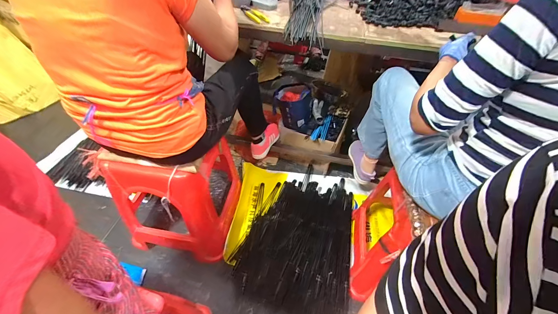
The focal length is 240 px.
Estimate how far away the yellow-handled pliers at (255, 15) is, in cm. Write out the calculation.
Edges: (241, 6), (269, 23)
True size parallel to the image plane ~ 12.1 cm
Size in pixels = sqrt((269 - 241)**2 + (23 - 6)**2) = 33 px
Distance from the camera = focal length * true size / size in pixels = 240 * 12.1 / 33 = 88.0 cm
